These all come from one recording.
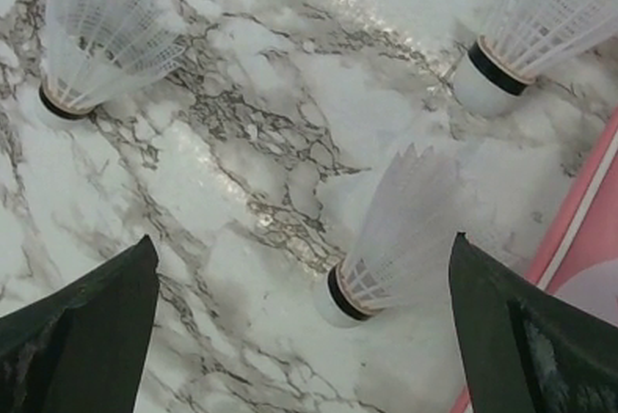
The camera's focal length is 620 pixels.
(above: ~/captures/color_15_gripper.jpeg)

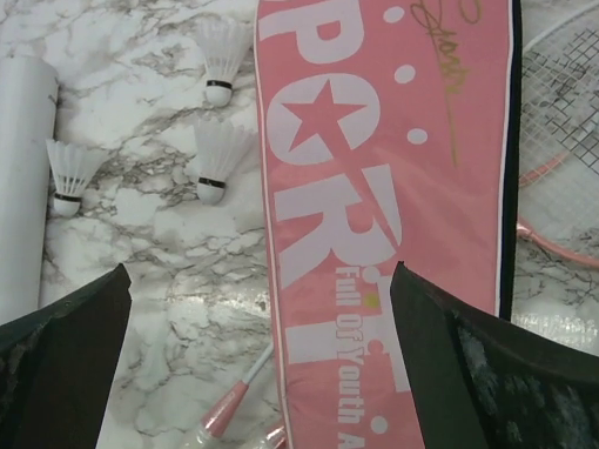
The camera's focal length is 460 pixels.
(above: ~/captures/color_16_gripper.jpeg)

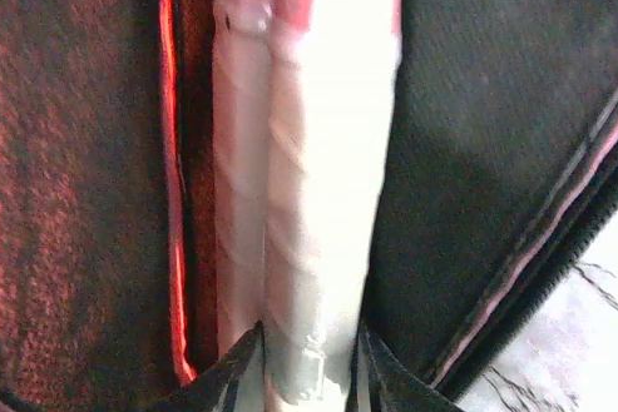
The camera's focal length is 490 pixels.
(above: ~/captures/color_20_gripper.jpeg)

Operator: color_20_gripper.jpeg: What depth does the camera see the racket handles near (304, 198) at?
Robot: About 10.9 cm.
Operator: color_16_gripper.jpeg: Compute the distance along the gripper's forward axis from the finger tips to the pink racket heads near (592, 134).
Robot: The pink racket heads near (592, 134): 20.3 cm.
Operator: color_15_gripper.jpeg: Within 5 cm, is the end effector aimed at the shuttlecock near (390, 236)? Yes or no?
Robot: no
